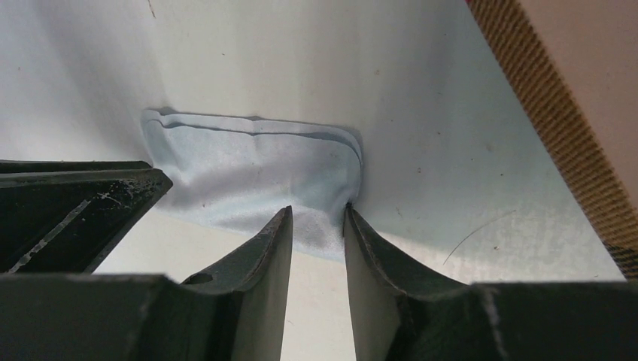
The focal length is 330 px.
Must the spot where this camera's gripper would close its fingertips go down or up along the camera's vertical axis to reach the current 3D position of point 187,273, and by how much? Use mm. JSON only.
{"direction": "down", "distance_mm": 52}

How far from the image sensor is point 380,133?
12.8cm

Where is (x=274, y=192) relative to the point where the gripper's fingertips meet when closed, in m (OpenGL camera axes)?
(-0.023, 0.011, -0.015)

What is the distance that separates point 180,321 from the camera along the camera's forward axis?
3.9 cm

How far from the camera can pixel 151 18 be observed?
0.156 meters

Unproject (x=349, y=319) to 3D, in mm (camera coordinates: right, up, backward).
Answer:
(15, -78, -181)

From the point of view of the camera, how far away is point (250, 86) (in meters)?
0.147

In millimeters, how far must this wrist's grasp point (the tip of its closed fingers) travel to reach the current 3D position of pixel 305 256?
36

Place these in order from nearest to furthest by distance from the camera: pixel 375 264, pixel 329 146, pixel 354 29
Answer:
pixel 375 264 → pixel 354 29 → pixel 329 146

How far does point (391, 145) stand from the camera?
128 millimetres

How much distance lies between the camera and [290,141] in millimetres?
148

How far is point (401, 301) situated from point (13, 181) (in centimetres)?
16.6

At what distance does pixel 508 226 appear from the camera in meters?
0.120

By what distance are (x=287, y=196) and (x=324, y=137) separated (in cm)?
3.9

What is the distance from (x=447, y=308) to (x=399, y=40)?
0.315ft

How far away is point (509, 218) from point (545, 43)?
0.080 m

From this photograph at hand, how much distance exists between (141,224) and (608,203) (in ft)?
0.873

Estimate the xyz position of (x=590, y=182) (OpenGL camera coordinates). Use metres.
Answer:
(0.053, 0.000, -0.063)

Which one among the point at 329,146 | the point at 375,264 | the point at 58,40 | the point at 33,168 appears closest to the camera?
the point at 375,264

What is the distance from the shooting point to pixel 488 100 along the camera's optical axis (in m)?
0.106

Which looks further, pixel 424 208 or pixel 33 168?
pixel 33 168

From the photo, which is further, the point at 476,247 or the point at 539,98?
the point at 476,247

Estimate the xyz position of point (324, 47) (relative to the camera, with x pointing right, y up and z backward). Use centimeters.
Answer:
(0.1, 5.1, -12.4)

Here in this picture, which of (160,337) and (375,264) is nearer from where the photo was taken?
(160,337)

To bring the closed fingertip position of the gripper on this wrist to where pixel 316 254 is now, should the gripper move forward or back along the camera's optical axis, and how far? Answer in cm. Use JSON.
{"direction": "forward", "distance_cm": 2.0}

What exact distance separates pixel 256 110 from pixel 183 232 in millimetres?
117

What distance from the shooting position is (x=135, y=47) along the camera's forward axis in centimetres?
16.9
